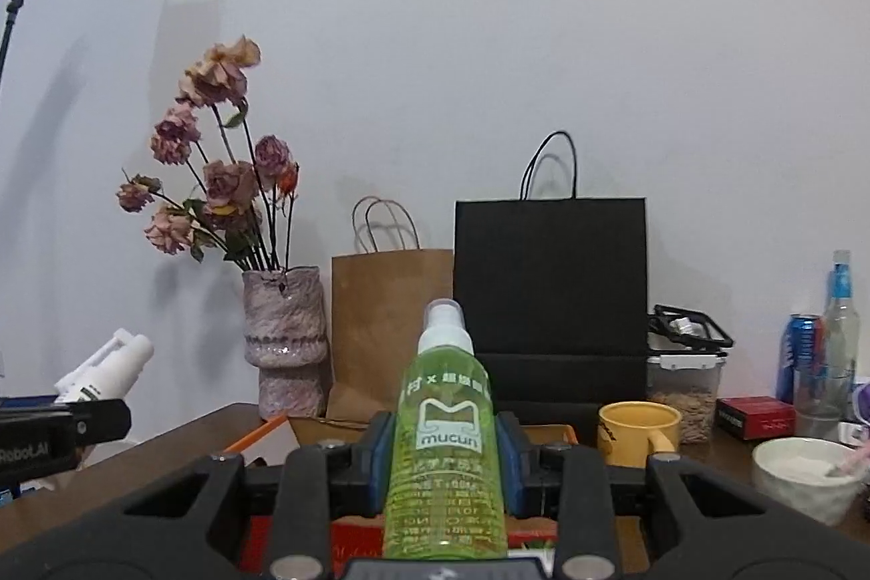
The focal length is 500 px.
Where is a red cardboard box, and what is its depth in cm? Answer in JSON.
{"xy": [742, 415], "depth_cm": 57.9}
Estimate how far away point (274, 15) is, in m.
0.796
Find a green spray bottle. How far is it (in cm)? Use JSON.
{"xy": [445, 494], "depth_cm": 11.0}
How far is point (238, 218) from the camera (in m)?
0.637
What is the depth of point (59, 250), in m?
0.997
